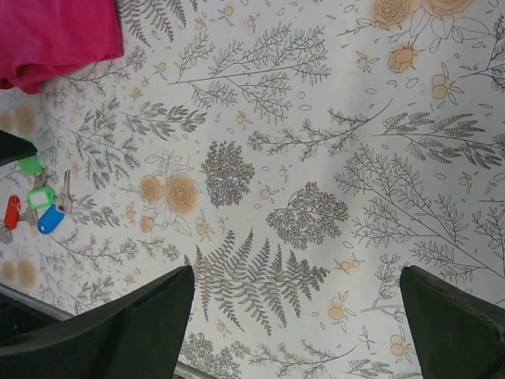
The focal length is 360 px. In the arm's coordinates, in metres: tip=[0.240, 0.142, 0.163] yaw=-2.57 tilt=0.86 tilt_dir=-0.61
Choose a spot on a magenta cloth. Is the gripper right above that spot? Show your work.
Magenta cloth: at (50, 37)
Going straight down, the gripper lands at: (379, 232)
Offset right in the picture ≈ -0.341 m
Offset up in the picture ≈ 0.197 m
Picture right, in the arm's axes = (cos(yaw), sin(yaw)) = (cos(-2.57), sin(-2.57)) = (-0.841, -0.541)
Picture up, in the arm's axes = (-sin(yaw), cos(yaw)) = (0.541, -0.841)
Move = offset right · picture right + offset up · picture up = -0.341 · (-0.841, -0.541) + 0.197 · (0.541, -0.841) = (0.393, 0.019) m
New position = tip + move = (0.240, 0.142) + (0.393, 0.019) = (0.633, 0.161) m
Distance to move = √(0.393² + 0.019²) = 0.393 m
Lined up (within 0.02 m)? 0.393 ≥ 0.02, so no
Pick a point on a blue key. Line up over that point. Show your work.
Blue key: at (52, 217)
Going straight down, the gripper lands at: (379, 232)
Offset right in the picture ≈ -0.404 m
Offset up in the picture ≈ 0.003 m
Picture right, in the arm's axes = (cos(yaw), sin(yaw)) = (cos(-2.57), sin(-2.57)) = (-0.841, -0.541)
Picture up, in the arm's axes = (-sin(yaw), cos(yaw)) = (0.541, -0.841)
Move = offset right · picture right + offset up · picture up = -0.404 · (-0.841, -0.541) + 0.003 · (0.541, -0.841) = (0.341, 0.216) m
New position = tip + move = (0.240, 0.142) + (0.341, 0.216) = (0.581, 0.358) m
Distance to move = √(0.341² + 0.216²) = 0.404 m
Lined up before the move (within 0.02 m)? 0.404 ≥ 0.02, so no
